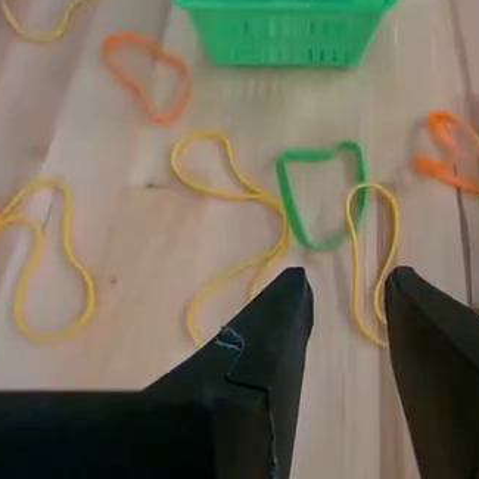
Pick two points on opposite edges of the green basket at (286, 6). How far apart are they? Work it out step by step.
Actual span: about 10.1 cm
Edge pixels: (184, 7), (389, 7)
Apparent span = 389 - 184 = 205 px
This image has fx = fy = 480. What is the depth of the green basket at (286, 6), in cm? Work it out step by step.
Distance from the camera = focal length * actual span / apparent span = 480 * 10.1 / 205 = 23.6 cm
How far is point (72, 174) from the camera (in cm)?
25.2
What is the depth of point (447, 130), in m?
0.275
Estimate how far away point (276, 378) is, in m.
0.062
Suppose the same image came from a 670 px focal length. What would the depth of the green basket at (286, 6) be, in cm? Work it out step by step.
Distance from the camera = focal length * actual span / apparent span = 670 * 10.1 / 205 = 33.0 cm
